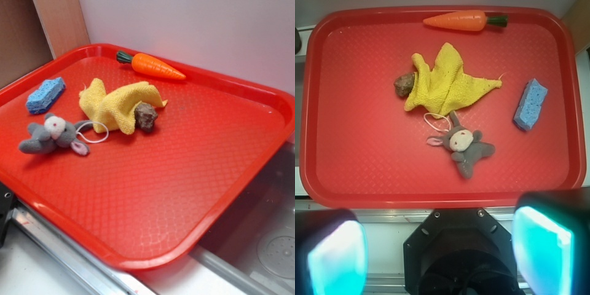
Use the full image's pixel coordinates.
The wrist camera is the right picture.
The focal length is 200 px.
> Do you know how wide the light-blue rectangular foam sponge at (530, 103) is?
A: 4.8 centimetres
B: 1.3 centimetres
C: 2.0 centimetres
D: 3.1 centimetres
D
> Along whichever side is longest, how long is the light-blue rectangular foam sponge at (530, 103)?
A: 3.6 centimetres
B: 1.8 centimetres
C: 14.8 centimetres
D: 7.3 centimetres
D
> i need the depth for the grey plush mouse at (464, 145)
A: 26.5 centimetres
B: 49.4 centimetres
A
